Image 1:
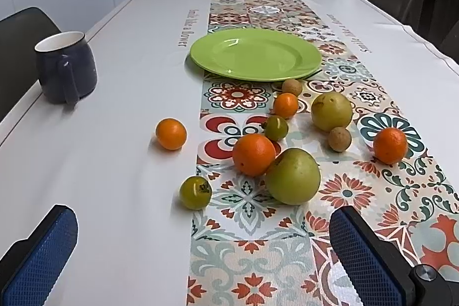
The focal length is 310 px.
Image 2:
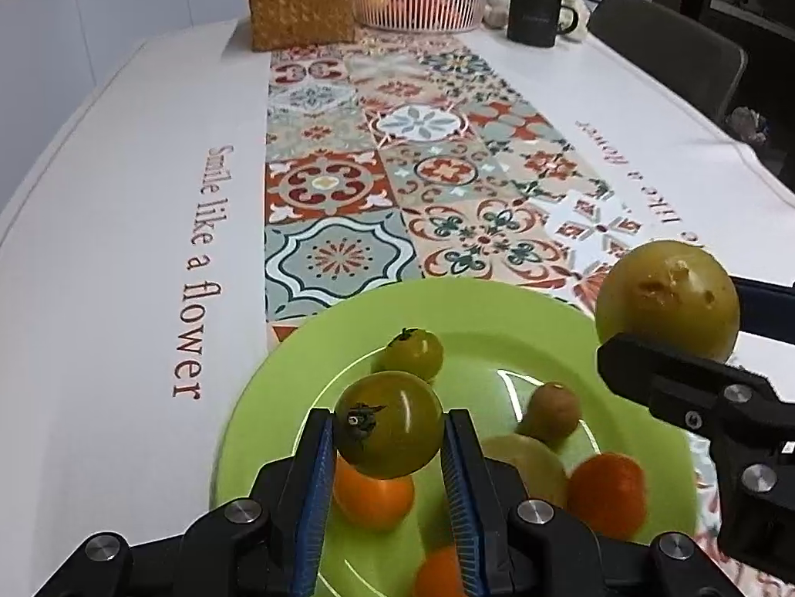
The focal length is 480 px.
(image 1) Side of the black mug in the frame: left.
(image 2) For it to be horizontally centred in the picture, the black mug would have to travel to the left.
